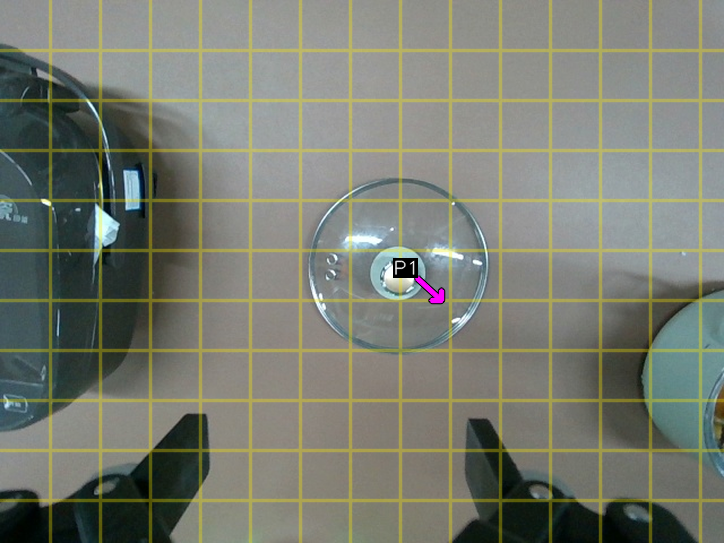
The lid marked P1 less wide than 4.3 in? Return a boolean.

False

